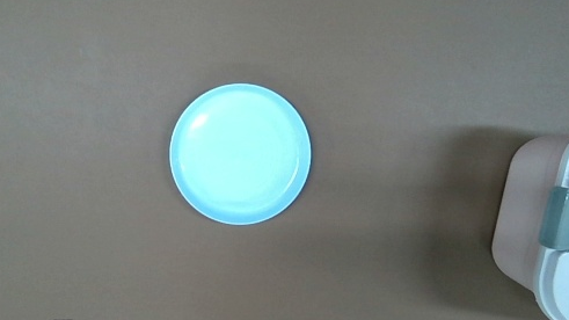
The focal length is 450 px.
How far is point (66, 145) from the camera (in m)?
0.61
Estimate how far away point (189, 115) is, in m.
0.59
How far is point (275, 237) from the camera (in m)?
0.62
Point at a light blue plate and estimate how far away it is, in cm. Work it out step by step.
Pixel: (240, 146)
Edge pixels: (240, 84), (240, 224)
Apparent span = 224 − 84 = 140 px
Physical span ≈ 18.5 cm
Depth = focal length × physical span ÷ apparent span = 450 × 18.5 ÷ 140 = 59.5 cm
